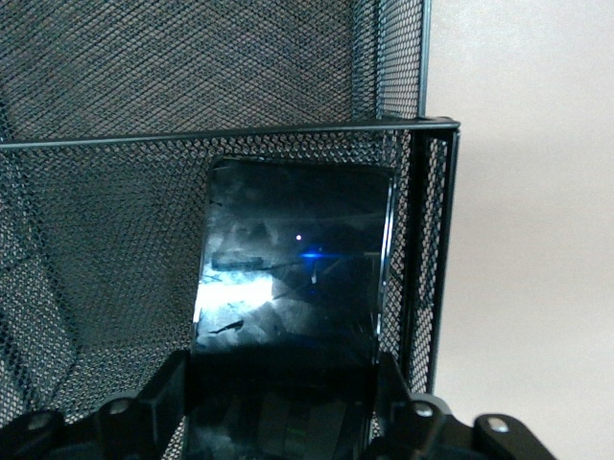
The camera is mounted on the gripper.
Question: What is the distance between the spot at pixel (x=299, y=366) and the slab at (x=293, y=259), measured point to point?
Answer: As the crow flies, the spot at pixel (x=299, y=366) to the slab at (x=293, y=259) is 4.2 cm.

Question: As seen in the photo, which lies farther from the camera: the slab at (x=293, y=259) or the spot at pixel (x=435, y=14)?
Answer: In this photo, of the slab at (x=293, y=259) and the spot at pixel (x=435, y=14), the more distant one is the spot at pixel (x=435, y=14).

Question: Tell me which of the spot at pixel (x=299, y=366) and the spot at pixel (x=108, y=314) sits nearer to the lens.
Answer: When the spot at pixel (x=299, y=366) and the spot at pixel (x=108, y=314) are compared by distance to the camera, the closer is the spot at pixel (x=299, y=366).

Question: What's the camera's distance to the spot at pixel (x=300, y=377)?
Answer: From where the picture was taken, the spot at pixel (x=300, y=377) is about 14.4 cm away.

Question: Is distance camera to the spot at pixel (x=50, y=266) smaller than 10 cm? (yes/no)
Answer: no

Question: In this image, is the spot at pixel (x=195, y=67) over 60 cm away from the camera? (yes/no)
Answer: no

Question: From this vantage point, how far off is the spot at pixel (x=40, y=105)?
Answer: The distance between the lens and the spot at pixel (x=40, y=105) is 24.2 cm.

